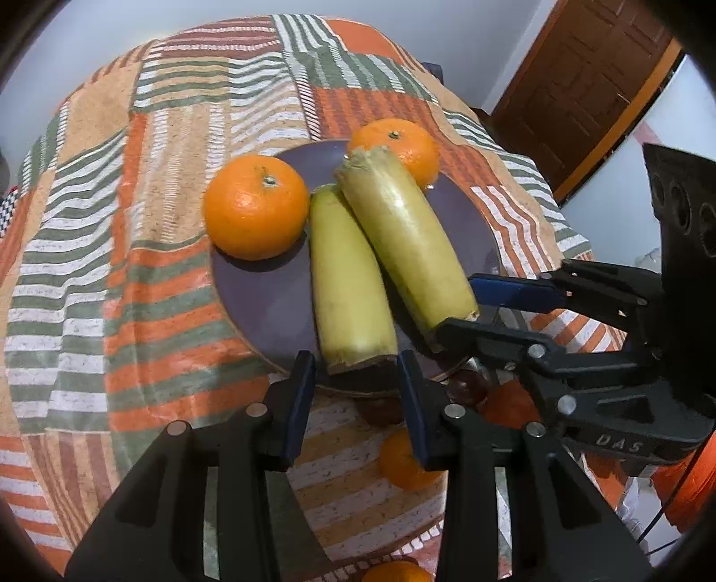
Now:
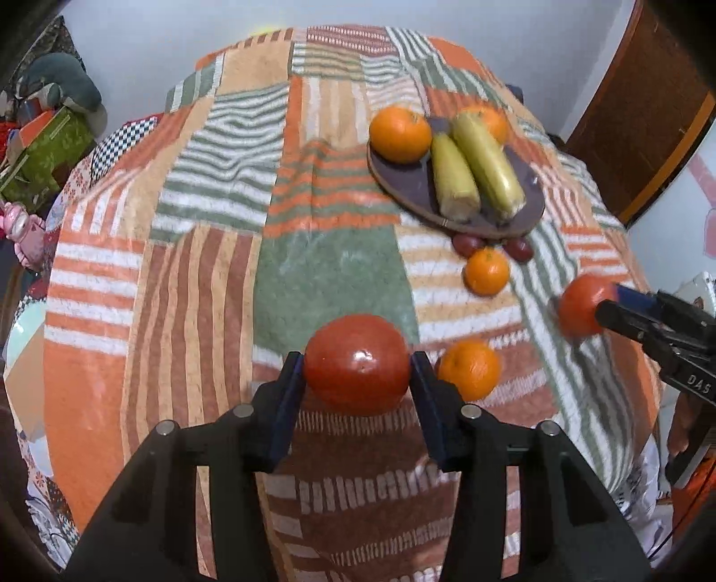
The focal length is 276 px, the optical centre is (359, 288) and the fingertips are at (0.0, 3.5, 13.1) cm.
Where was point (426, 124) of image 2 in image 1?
[297, 184]
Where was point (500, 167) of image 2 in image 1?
[431, 263]
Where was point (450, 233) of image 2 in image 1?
[350, 398]
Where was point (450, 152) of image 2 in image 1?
[341, 239]
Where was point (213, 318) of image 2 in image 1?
out of view
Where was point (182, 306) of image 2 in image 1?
out of view
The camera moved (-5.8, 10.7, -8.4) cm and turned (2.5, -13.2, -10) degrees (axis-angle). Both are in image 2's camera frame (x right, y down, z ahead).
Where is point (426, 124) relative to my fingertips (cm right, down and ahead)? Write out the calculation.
Same point in image 1: (297, 184)
Lens distortion: too large to triangulate
Estimated depth ≈ 23.0 cm
Right of the camera ≈ 6.6 cm
Down from the camera ≈ -16.1 cm
Offset = (right, down, depth) - fingertips = (6.6, -16.1, 23.0) - (0.0, 3.5, 13.1) = (6.6, -19.6, 9.9) cm
Between the fingers? no
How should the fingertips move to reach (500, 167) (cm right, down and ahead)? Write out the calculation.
Same point in image 1: (431, 263)
Lens distortion: too large to triangulate
Estimated depth ≈ 20.1 cm
Right of the camera ≈ 12.3 cm
Down from the camera ≈ -10.5 cm
Offset = (right, down, depth) - fingertips = (12.3, -10.5, 20.1) - (0.0, 3.5, 13.1) = (12.3, -14.0, 7.0) cm
Between the fingers? no
